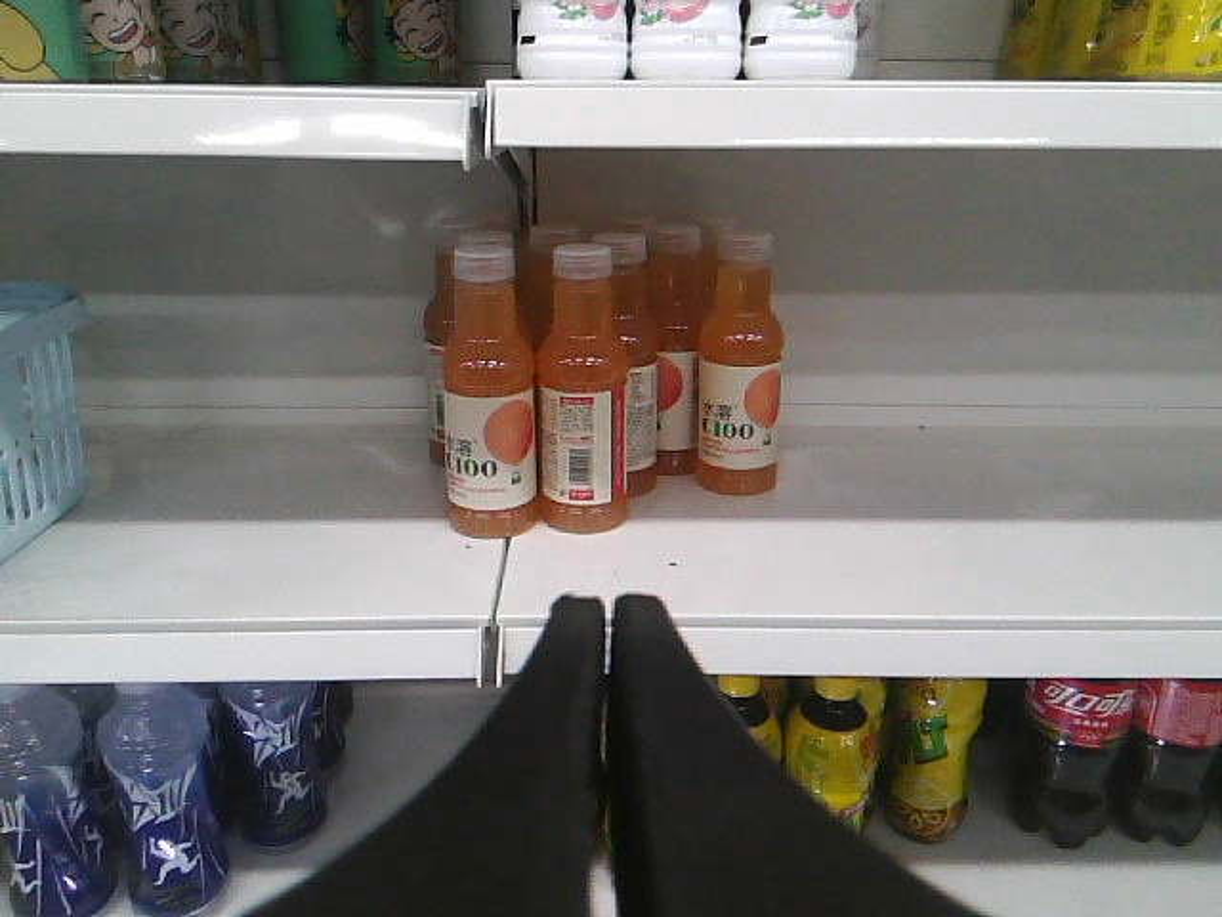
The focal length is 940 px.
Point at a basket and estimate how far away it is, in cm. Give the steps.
Pixel: (41, 428)
Endpoints: (43, 283), (43, 530)
Span in pixels = 530 - 283 = 247 px
Physical span ~ 17.3 cm
Distance = focal length * physical span / span in pixels = 940 * 17.3 / 247 = 65.8 cm
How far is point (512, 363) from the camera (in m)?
0.625
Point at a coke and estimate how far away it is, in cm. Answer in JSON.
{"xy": [1079, 717], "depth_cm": 74.1}
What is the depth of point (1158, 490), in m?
0.747
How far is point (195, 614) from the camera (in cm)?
56.6
